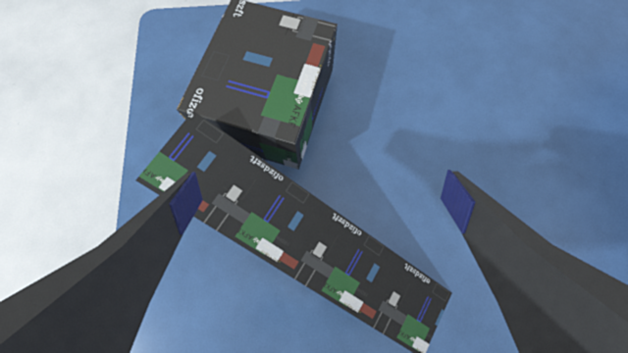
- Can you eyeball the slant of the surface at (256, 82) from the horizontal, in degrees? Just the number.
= 0
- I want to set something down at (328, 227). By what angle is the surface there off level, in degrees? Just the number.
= 20
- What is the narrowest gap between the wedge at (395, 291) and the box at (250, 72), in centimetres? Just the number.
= 0.5
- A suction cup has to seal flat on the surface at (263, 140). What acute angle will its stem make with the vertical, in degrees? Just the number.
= 90
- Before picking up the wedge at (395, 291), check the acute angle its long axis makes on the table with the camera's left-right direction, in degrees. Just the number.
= 32
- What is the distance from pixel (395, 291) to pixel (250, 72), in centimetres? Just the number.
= 17.4
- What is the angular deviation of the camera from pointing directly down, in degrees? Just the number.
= 17
